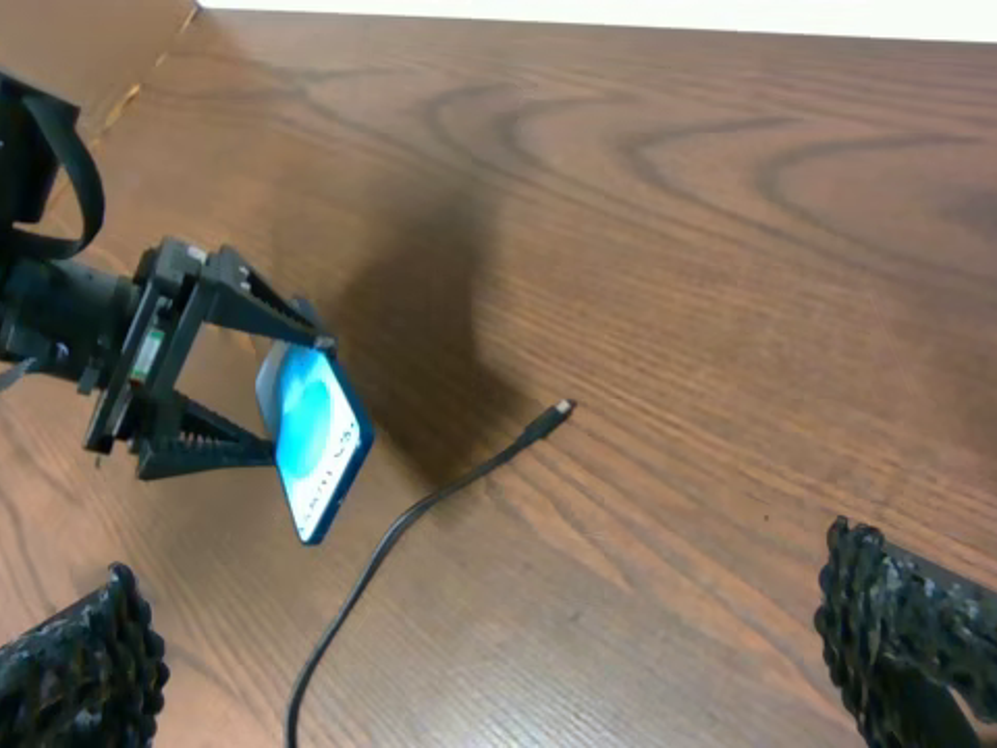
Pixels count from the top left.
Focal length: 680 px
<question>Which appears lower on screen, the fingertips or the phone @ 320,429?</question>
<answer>the fingertips</answer>
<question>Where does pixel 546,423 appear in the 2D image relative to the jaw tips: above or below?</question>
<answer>above</answer>
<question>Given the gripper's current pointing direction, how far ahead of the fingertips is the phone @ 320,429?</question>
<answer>236mm</answer>
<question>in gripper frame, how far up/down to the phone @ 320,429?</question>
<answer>103mm down</answer>
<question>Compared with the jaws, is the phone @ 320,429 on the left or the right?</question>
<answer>left</answer>
